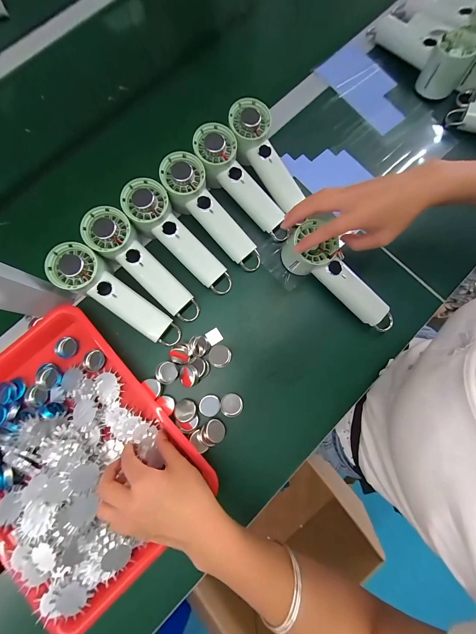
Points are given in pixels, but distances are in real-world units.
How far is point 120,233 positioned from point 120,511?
33.3 centimetres

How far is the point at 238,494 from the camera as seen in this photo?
31.8 centimetres

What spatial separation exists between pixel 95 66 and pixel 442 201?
1449mm

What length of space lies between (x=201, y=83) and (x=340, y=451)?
3.666 ft

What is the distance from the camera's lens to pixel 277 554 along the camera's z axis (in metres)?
0.26

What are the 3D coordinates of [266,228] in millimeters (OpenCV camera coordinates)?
(44, -138, 381)

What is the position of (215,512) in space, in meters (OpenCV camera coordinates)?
(-0.024, 0.210, 0.260)

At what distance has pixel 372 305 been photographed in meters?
0.36

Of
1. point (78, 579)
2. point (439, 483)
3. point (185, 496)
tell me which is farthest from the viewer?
point (78, 579)

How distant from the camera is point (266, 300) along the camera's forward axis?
0.38 metres

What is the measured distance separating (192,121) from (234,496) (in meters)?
1.25

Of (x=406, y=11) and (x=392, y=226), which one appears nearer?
(x=392, y=226)

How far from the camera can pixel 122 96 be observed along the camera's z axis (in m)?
1.03

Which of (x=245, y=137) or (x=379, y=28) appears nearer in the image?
(x=245, y=137)

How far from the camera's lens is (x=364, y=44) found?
472 millimetres

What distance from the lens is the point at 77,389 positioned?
0.34m

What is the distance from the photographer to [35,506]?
296 mm

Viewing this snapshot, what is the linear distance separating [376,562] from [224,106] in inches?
56.89

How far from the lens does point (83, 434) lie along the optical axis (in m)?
0.32

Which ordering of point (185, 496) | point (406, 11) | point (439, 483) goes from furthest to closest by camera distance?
1. point (406, 11)
2. point (185, 496)
3. point (439, 483)

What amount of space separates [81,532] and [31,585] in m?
0.09

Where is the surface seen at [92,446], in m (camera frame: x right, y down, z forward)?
(-0.192, 0.171, 0.321)

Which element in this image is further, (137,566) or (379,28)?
(379,28)
